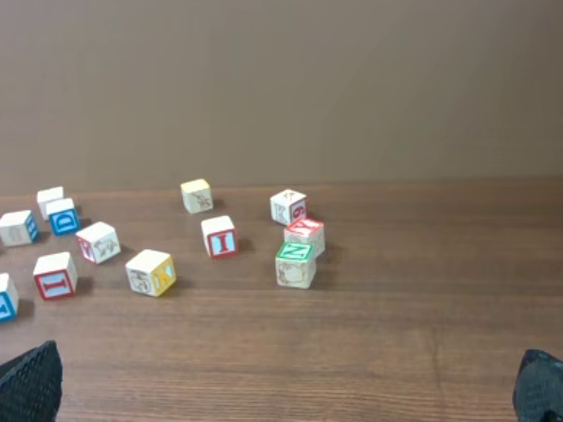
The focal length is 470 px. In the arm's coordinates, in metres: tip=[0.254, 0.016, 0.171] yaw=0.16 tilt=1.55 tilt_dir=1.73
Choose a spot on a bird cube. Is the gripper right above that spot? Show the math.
Bird cube: at (150, 267)
Going straight down, the gripper lands: below the picture
Offset right in the picture ≈ -0.138 m
Offset up in the picture ≈ 0.283 m
Picture right, in the arm's axes = (cos(yaw), sin(yaw)) = (cos(0.16), sin(0.16)) = (0.987, 0.159)
Picture up, in the arm's axes = (-sin(yaw), cos(yaw)) = (-0.159, 0.987)
Move = offset right · picture right + offset up · picture up = -0.138 · (0.987, 0.159) + 0.283 · (-0.159, 0.987) = (-0.181, 0.257) m
Goal = tip + move = (0.254, 0.016) + (-0.181, 0.257) = (0.073, 0.273) m
Distance to move = √((-0.181)² + 0.257²) = 0.314 m
Lined up (within 0.02 m)? 0.314 ≥ 0.02, so no
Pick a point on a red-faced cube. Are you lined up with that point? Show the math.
Red-faced cube: at (221, 238)
Going straight down, the gripper lands: below the picture
Offset right in the picture ≈ -0.082 m
Offset up in the picture ≈ 0.343 m
Picture right, in the arm's axes = (cos(yaw), sin(yaw)) = (cos(0.16), sin(0.16)) = (0.987, 0.159)
Picture up, in the arm's axes = (-sin(yaw), cos(yaw)) = (-0.159, 0.987)
Move = offset right · picture right + offset up · picture up = -0.082 · (0.987, 0.159) + 0.343 · (-0.159, 0.987) = (-0.135, 0.326) m
Goal = tip + move = (0.254, 0.016) + (-0.135, 0.326) = (0.119, 0.342) m
Distance to move = √((-0.135)² + 0.326²) = 0.353 m
Lined up (within 0.02 m)? 0.353 ≥ 0.02, so no
